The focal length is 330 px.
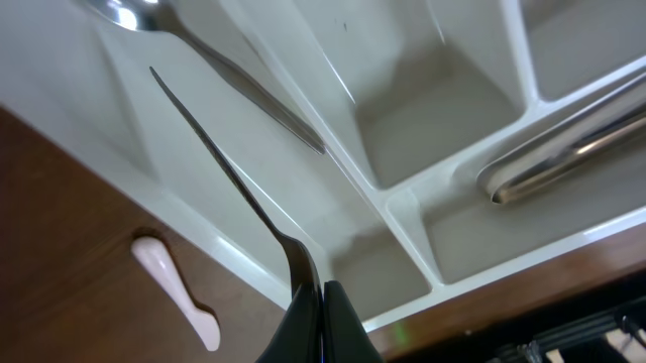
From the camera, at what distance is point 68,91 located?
0.14 m

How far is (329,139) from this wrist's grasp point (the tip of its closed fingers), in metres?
0.07

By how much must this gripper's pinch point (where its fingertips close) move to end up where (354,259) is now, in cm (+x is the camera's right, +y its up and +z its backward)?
(2.5, -2.8, -16.5)

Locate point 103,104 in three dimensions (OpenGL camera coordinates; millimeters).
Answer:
(-105, 37, -155)

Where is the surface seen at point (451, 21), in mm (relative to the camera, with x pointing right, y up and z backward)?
(61, 77, -155)

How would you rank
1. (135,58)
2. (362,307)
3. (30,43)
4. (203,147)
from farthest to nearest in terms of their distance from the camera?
(362,307) > (203,147) > (135,58) > (30,43)

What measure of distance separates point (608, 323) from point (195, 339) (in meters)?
0.42

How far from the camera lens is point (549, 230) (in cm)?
20.5

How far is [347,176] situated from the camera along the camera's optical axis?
0.22m

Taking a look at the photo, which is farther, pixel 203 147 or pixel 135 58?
pixel 203 147

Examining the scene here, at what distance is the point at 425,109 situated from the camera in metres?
0.18

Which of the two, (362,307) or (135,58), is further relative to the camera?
(362,307)

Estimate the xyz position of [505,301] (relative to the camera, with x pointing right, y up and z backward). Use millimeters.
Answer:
(186, -123, -334)

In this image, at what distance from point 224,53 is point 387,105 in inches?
3.57

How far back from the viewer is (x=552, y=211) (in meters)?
0.21

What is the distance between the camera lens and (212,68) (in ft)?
0.55

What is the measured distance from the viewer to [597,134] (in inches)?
7.67

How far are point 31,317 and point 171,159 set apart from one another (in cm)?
23.8

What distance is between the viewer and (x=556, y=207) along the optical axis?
0.21 metres

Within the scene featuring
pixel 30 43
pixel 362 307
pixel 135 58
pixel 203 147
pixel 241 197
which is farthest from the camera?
pixel 362 307

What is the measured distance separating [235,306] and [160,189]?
7.01 inches

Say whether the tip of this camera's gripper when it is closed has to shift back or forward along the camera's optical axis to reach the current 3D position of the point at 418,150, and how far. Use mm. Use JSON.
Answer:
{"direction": "forward", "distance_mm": 70}

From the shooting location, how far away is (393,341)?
1.195 ft

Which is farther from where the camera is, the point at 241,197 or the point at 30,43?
the point at 241,197

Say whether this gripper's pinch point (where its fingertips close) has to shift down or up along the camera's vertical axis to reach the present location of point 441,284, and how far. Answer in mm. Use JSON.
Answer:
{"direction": "down", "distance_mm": 35}

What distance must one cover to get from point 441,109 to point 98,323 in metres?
0.34

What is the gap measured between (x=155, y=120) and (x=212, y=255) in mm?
80
